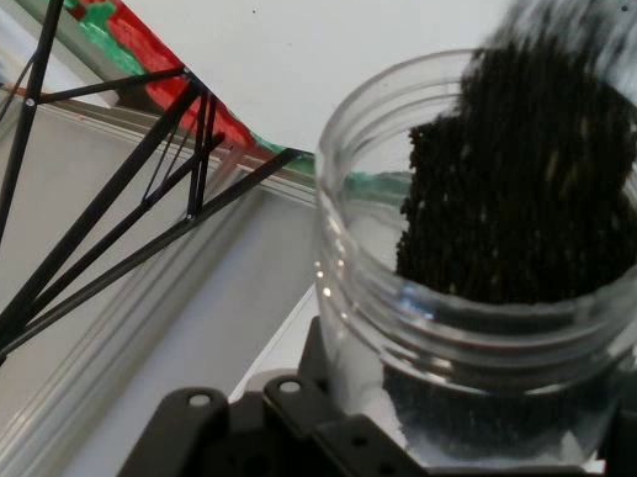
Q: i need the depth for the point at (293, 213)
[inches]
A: It's about 44.1 inches away.
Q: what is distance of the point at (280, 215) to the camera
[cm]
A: Looks like 114.2 centimeters.
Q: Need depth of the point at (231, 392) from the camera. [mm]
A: Approximately 966 millimeters.
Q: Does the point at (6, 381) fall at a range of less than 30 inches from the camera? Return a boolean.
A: false
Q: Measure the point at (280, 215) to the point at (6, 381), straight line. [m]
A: Best guess: 0.645 meters.
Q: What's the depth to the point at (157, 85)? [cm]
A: Roughly 123.0 centimeters from the viewpoint.
